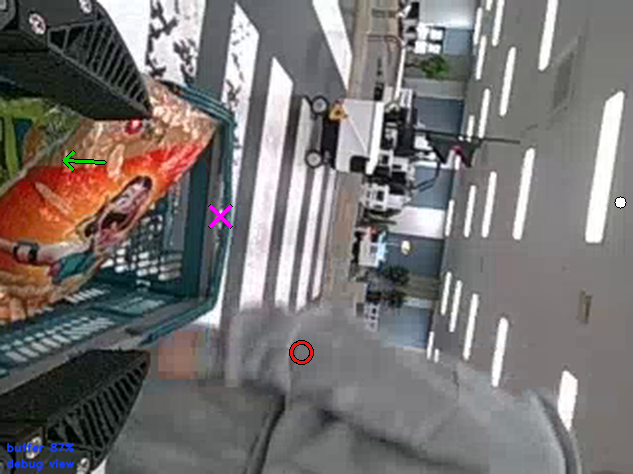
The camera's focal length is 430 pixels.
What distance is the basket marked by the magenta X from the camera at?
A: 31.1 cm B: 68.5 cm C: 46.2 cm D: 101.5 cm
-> C
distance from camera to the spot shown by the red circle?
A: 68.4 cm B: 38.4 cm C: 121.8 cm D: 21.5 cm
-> A
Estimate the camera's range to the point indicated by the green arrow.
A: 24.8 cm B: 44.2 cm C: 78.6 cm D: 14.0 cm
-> A
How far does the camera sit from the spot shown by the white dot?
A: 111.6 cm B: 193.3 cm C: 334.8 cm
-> C
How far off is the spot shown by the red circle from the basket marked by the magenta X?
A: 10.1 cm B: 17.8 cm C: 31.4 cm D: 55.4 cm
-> C
